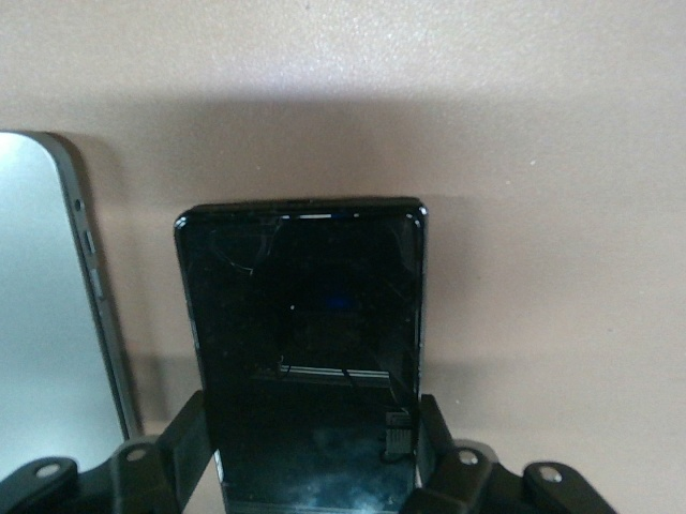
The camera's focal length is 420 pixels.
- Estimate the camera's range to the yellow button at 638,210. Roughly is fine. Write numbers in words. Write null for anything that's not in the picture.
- null
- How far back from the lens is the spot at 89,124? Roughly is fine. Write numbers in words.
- Five inches
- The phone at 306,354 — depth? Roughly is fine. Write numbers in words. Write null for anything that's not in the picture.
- Five inches
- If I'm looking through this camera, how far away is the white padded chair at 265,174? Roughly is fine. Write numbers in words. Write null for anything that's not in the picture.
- null
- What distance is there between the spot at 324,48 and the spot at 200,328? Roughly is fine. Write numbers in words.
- Four inches
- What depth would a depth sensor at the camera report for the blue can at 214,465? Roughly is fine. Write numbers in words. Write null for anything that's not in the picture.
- null
